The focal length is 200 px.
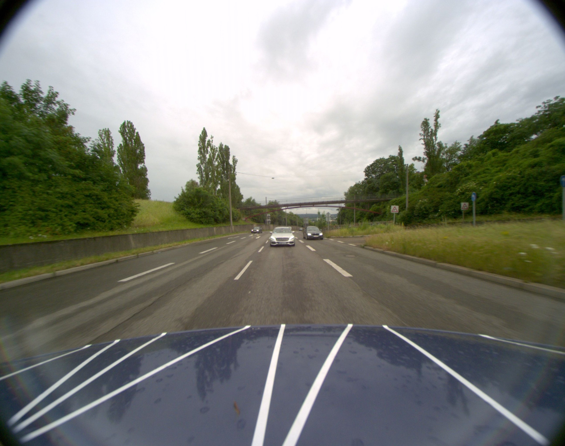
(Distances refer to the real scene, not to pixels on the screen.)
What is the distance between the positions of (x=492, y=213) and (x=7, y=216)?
128ft

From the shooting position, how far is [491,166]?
29.3 meters

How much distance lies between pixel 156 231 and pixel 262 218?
49.1 m

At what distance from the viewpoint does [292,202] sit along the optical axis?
168 ft

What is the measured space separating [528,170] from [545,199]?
337cm

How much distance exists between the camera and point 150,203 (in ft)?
94.5

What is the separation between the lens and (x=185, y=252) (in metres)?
13.6

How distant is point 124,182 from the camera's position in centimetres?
1432

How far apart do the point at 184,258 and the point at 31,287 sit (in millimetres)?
5330

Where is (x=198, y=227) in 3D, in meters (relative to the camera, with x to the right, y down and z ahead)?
(-9.97, 0.31, 23.21)

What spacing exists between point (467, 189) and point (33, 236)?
131 feet

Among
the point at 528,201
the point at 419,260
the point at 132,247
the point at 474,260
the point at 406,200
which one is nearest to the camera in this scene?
the point at 474,260

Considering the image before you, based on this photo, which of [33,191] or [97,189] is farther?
[97,189]

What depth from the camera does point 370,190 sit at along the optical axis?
65955 mm

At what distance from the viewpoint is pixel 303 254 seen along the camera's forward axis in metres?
11.3

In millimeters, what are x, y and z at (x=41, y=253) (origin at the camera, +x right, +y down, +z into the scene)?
(-9512, 1097, 7792)

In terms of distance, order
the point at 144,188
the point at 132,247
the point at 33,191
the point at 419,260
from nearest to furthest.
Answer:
the point at 419,260
the point at 33,191
the point at 132,247
the point at 144,188

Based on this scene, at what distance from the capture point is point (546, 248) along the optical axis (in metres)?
5.09

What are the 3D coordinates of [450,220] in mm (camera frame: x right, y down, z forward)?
(23010, -705, 27353)

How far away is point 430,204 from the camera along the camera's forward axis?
32.3 metres

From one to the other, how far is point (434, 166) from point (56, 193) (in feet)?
187

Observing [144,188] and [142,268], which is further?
[144,188]

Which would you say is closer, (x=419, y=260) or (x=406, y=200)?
(x=419, y=260)
